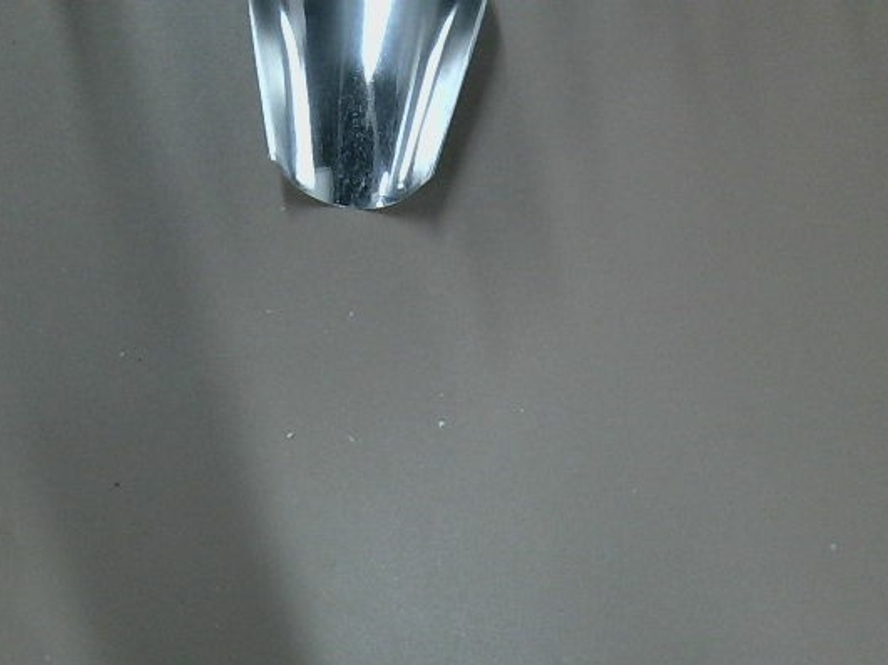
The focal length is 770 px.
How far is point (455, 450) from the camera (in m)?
0.344
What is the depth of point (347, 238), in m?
0.335
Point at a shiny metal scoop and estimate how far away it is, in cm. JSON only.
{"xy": [365, 101], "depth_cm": 31.3}
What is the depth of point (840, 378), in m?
0.347
